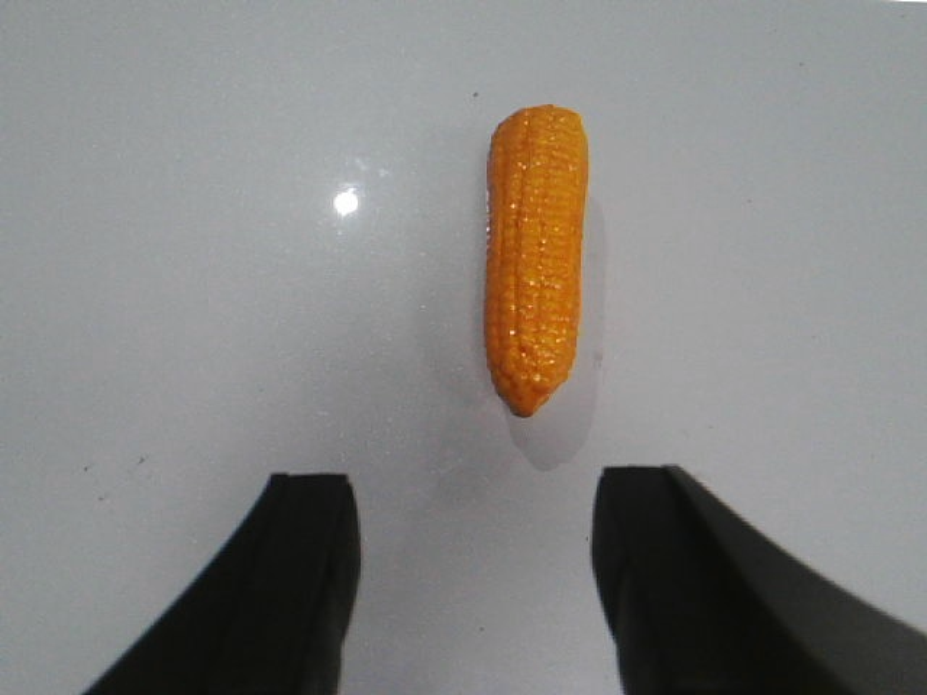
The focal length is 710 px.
Width across the corn, please. Give it in mm. Digits only. 37
real length of the corn in mm? Digits only. 131
Please report the distance between the lens and the corn. Give it in mm. Digits only. 294
